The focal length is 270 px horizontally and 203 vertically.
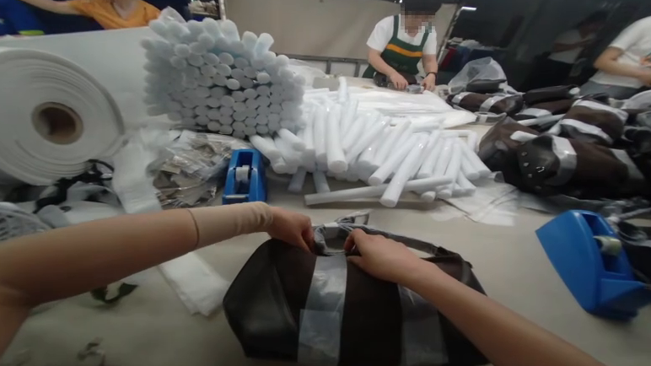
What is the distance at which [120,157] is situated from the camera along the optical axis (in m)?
0.539

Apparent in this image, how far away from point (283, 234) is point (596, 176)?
77.0cm

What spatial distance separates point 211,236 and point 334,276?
0.542 feet

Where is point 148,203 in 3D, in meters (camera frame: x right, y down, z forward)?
(-0.292, 0.045, 0.461)

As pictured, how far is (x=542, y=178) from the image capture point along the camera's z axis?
0.604m

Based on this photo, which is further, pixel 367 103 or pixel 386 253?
pixel 367 103

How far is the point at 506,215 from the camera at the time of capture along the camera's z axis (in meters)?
0.604

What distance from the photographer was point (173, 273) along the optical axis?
413 mm

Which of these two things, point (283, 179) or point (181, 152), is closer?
point (181, 152)

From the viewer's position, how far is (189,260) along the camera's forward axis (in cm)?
43.6

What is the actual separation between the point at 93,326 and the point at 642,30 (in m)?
2.862

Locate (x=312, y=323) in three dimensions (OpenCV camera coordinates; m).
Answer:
(-0.014, 0.204, 0.299)

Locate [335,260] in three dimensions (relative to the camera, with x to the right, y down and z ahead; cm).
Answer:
(1.5, 14.6, 38.6)

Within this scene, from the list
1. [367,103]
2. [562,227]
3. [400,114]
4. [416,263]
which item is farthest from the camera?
[367,103]

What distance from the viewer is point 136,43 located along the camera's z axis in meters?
0.547

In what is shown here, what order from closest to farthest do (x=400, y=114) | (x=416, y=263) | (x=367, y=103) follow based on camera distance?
(x=416, y=263), (x=400, y=114), (x=367, y=103)

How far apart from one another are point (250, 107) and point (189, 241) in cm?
49.5

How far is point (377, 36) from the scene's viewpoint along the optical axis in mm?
1526

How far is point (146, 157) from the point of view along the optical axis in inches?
20.67

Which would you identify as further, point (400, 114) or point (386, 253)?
point (400, 114)

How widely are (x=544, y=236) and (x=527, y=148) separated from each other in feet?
0.938

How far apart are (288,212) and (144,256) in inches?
6.73

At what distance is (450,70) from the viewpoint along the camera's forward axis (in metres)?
6.980
